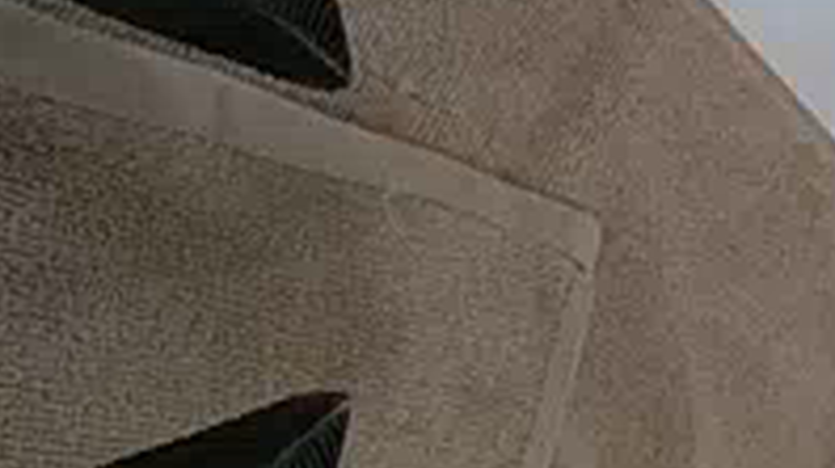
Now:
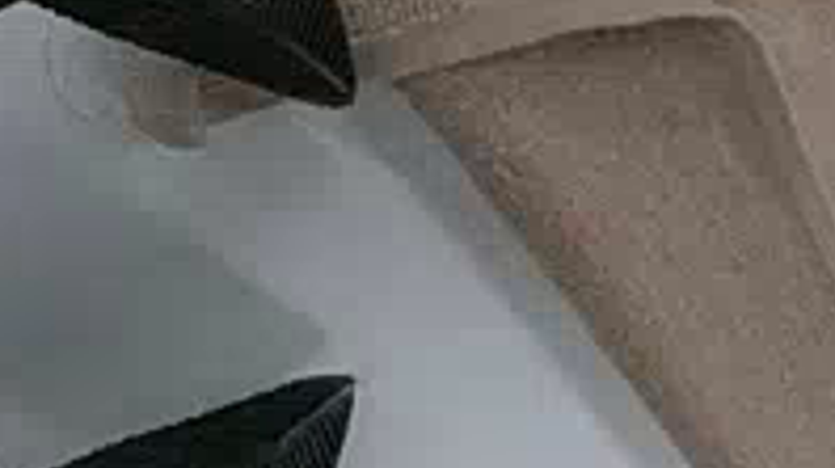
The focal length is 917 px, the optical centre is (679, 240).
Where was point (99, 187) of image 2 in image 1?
out of view
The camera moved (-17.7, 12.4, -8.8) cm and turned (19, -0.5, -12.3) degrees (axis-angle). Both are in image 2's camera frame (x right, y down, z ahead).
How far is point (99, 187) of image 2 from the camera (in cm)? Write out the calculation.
In image 1: out of view, so can't triangulate
Depth: about 17.6 cm
